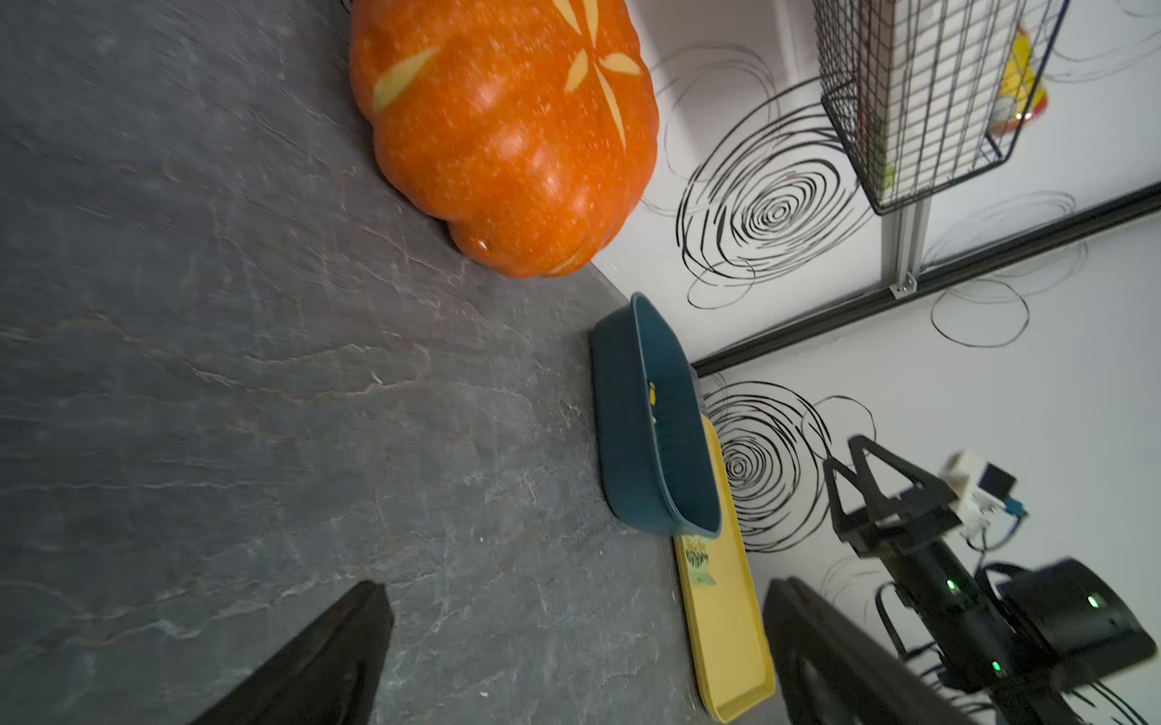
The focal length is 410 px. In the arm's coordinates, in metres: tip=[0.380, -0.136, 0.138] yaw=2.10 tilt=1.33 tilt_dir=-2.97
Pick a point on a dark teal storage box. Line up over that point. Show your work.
Dark teal storage box: at (655, 459)
Where the gripper would land: (291, 639)
Offset right in the image ≈ 0.216 m
Offset up in the image ≈ 0.140 m
Image right, in the arm's axes = (cos(yaw), sin(yaw)) = (cos(2.10), sin(2.10)) = (-0.505, 0.863)
Image up, in the arm's axes = (-sin(yaw), cos(yaw)) = (-0.863, -0.505)
Move = offset right * image right + offset up * image up = 0.216 * (-0.505, 0.863) + 0.140 * (-0.863, -0.505) = (-0.230, 0.116) m
Goal = tip + move = (0.380, -0.136) + (-0.230, 0.116) = (0.150, -0.020) m
Length of the move = sqrt((-0.230)^2 + 0.116^2) = 0.258 m
Lined up before the move (within 0.02 m)? 0.258 >= 0.02, so no
